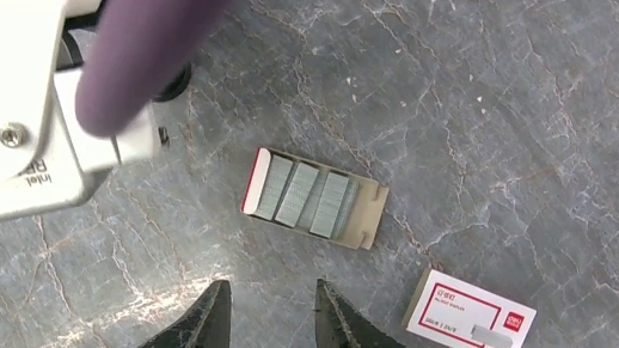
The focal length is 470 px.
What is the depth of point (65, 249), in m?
0.277
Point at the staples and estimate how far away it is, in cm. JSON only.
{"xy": [307, 196], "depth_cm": 26.7}
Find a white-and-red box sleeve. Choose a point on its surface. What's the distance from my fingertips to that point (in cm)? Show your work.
Where the fingertips would meet: at (271, 293), depth ≈ 14.9 cm
White-and-red box sleeve: at (471, 318), depth ≈ 27.2 cm
Ahead = object depth − fingertip depth = 27.2 − 14.9 = 12.3 cm
Right of the fingertips ≈ 11.5 cm
Down from the fingertips ≈ 3.0 cm
Straight-line distance = √(ahead² + right² + down²) = √(12.3² + 11.5² + 3.0²) = 17.1 cm
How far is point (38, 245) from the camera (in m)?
0.276
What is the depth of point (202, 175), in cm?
27.4
